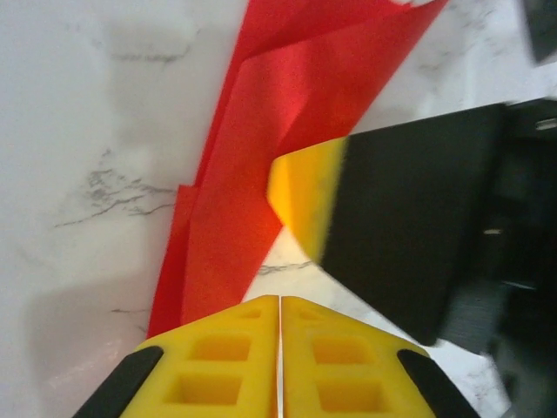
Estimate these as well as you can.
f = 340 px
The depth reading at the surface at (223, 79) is 106 mm.
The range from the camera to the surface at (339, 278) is 90 mm.
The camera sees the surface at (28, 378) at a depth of 86 mm.
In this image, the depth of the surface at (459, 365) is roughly 243 mm.
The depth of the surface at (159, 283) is 102 mm.
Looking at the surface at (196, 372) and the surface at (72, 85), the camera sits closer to the surface at (196, 372).
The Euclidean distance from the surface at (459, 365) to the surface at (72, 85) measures 281 mm.
